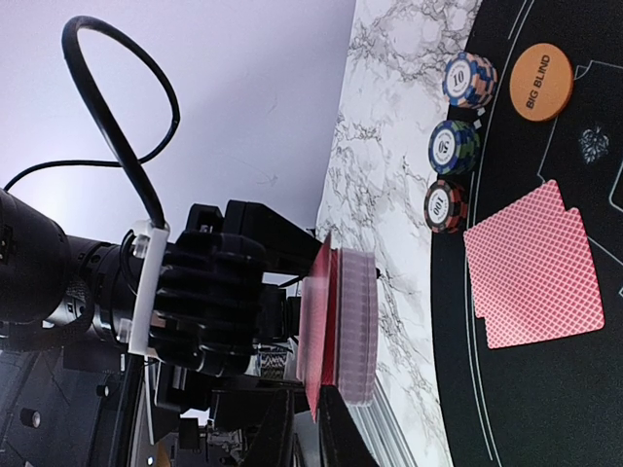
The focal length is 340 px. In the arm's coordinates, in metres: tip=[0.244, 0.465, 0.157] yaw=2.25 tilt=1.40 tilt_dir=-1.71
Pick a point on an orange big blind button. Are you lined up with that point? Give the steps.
Orange big blind button: pixel (541, 78)
Spot straight below the gripper: (572, 351)
Error right in the image ≈ 0.033 m, after correcting for the viewing angle (in raw pixels, the point is left of the landing spot)
Error up in the image ≈ 0.147 m
Image right, in the arm's axes = (cos(yaw), sin(yaw)) = (cos(2.25), sin(2.25)) = (-0.628, 0.778)
Image up, in the arm's axes = (-sin(yaw), cos(yaw)) = (-0.778, -0.628)
Move = error right × image right + error up × image up = 0.033 × (-0.628, 0.778) + 0.147 × (-0.778, -0.628) = (-0.135, -0.067) m
Goal = tip + move = (0.244, 0.465) + (-0.135, -0.067) = (0.109, 0.398) m
Length of the move = √((-0.135)² + (-0.067)²) = 0.151 m
Lined up (within 0.02 m)? 0.151 ≥ 0.02, so no
